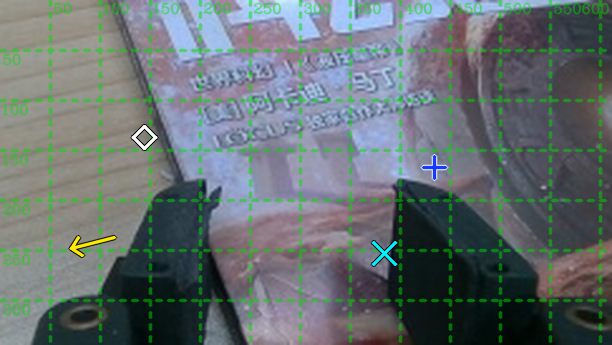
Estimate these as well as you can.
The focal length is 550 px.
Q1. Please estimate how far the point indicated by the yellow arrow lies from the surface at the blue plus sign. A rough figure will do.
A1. ~8 cm.

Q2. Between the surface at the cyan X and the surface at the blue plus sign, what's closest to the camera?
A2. The surface at the cyan X.

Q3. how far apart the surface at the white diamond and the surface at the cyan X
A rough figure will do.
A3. ~6 cm.

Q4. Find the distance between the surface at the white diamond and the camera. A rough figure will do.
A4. ~13 cm.

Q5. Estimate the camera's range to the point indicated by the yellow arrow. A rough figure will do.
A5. ~11 cm.

